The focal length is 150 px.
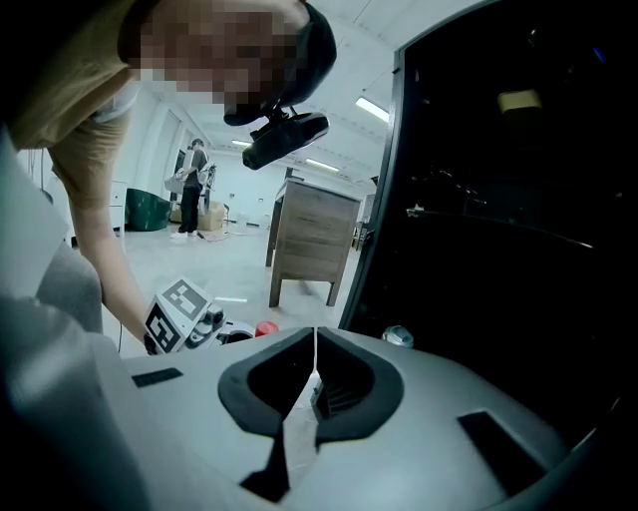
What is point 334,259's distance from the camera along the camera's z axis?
39.99 inches

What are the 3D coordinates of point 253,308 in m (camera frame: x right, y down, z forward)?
(-0.416, 0.370, 0.910)

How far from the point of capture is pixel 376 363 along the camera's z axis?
0.060 metres

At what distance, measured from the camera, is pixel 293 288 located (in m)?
1.329

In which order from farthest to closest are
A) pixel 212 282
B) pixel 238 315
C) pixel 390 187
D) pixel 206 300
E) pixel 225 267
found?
1. pixel 225 267
2. pixel 212 282
3. pixel 238 315
4. pixel 390 187
5. pixel 206 300

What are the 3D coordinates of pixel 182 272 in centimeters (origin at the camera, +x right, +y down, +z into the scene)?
(-122.1, 18.4, 109.2)

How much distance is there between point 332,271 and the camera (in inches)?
40.71

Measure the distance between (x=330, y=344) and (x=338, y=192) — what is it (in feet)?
3.084

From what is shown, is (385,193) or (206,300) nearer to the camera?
(206,300)

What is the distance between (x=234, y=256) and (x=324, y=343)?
2.107m

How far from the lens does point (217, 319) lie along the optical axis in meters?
0.181

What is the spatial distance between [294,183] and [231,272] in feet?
3.608

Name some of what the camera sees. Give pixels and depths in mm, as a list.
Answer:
- wooden cabinet [313,235]: 923 mm

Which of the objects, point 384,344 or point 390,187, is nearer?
point 384,344

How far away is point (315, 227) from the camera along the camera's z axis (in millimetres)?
915

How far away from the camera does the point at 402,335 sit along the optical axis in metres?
0.225

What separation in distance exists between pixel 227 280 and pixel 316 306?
805 millimetres

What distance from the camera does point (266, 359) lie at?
0.211 ft
